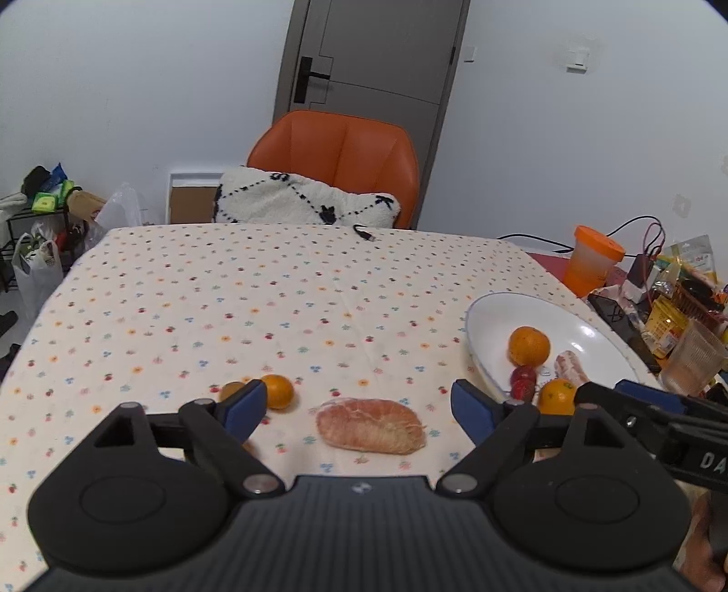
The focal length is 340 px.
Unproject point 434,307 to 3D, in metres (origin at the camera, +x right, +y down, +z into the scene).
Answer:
(0.082, 0.003, 0.374)

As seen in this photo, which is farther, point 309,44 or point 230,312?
point 309,44

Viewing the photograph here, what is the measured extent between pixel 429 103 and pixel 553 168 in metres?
0.866

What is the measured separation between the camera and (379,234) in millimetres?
523

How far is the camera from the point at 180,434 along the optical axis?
86 mm

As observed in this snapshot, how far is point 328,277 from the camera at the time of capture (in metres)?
0.384

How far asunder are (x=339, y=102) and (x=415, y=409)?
1609 millimetres

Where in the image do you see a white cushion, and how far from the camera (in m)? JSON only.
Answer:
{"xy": [305, 202], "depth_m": 0.811}

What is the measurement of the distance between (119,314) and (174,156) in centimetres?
146.7

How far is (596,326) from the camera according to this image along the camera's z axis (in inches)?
15.75

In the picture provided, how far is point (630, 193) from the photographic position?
72.7 centimetres

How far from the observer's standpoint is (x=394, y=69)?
4.616 feet

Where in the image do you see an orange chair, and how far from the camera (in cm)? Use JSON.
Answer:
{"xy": [337, 155], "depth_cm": 90.7}

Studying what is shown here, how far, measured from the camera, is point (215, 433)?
7.8 cm

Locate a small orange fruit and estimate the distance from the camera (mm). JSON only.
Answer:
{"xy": [278, 390], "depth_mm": 215}

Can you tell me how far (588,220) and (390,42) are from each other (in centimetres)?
125.6

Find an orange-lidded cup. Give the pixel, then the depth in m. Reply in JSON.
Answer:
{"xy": [592, 264], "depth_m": 0.469}

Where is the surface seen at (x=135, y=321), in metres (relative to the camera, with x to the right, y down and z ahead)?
(-0.206, 0.016, 0.259)

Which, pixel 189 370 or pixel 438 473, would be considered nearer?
pixel 438 473

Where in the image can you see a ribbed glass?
(692, 364)

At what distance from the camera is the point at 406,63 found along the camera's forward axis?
4.586 feet

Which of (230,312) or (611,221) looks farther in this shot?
(611,221)
